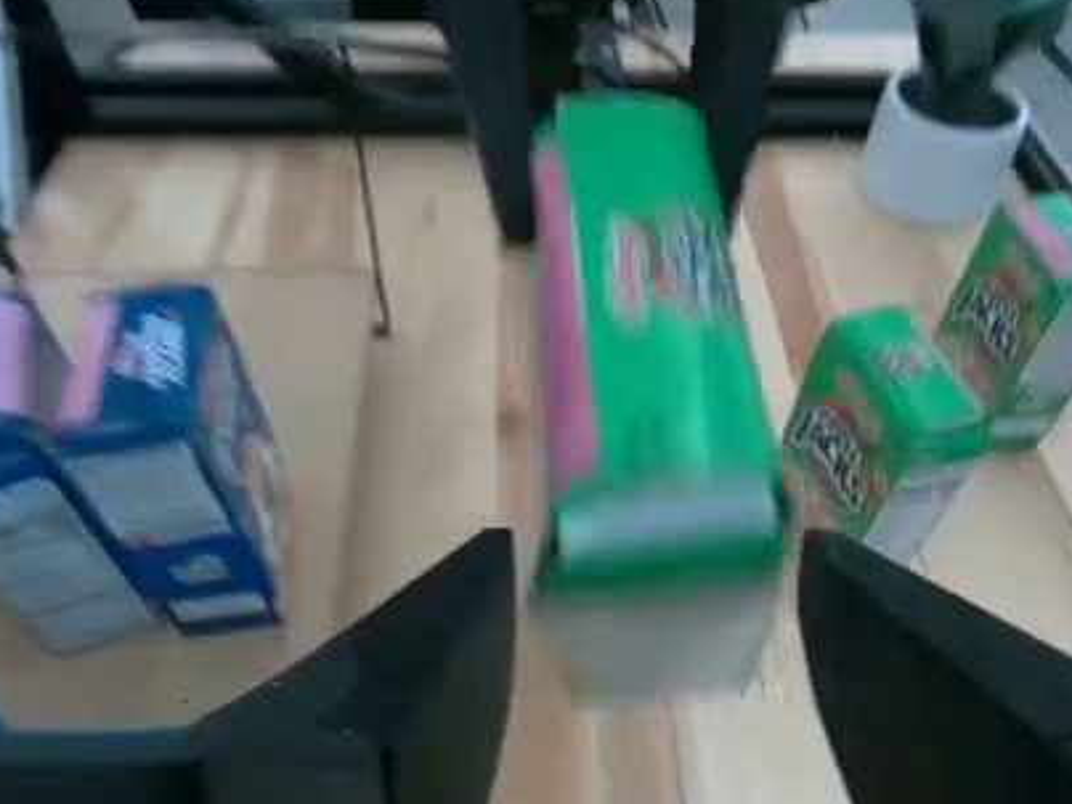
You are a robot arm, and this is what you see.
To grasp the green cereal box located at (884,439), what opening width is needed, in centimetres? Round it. 8 centimetres
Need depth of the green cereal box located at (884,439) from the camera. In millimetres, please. 348 millimetres
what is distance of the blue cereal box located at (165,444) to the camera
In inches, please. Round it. 10 inches
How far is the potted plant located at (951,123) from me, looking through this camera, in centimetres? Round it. 60 centimetres
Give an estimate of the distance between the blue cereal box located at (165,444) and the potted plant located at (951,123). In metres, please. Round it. 0.56 metres
